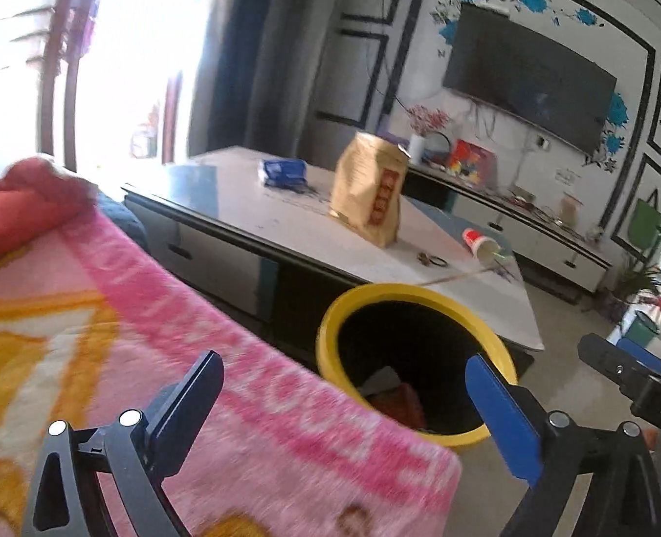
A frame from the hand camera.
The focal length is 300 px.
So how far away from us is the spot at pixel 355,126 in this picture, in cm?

217.7 cm

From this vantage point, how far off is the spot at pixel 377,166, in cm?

66.5 cm

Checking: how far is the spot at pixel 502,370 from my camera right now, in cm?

35.0 cm

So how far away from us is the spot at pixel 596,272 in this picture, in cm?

148.0 cm

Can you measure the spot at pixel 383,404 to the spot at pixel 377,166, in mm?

514 mm

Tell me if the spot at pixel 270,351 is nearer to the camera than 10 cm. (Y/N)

N

